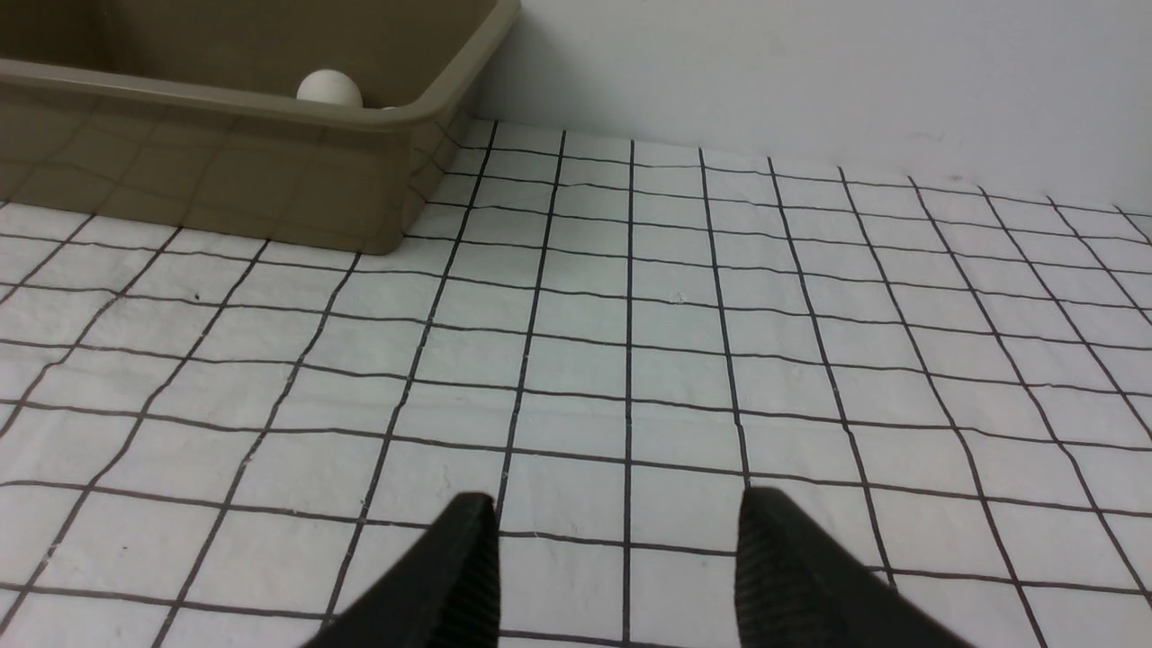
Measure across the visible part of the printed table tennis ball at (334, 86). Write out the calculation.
Real span ~ 3.5 cm
Endpoints: (301, 82), (358, 90)
Span in the image = sqrt((358 - 301)**2 + (90 - 82)**2) = 58 px
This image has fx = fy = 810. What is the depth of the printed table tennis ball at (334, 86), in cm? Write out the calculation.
Distance = focal length * real span / span in the image = 810 * 3.5 / 58 = 48.9 cm
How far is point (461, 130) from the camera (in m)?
0.53
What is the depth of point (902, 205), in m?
0.54
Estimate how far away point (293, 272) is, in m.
0.42
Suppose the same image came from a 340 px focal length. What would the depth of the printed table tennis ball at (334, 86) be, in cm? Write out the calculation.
Distance = focal length * real span / span in the image = 340 * 3.5 / 58 = 20.5 cm
